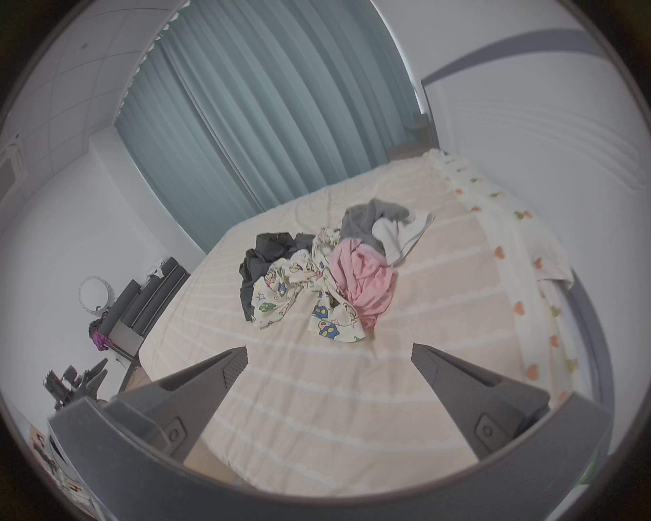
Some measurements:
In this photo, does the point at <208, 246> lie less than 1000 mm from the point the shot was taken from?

no

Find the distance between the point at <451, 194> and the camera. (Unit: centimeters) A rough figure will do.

It's roughly 37 cm from the lens.

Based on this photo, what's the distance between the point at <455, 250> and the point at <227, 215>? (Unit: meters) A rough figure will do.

2.33 m or so.

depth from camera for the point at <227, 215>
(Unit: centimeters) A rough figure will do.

Depth: 199 cm.

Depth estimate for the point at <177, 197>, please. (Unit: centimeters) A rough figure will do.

191 cm or so.

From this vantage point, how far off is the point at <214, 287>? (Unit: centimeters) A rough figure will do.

I'd estimate 85 cm.

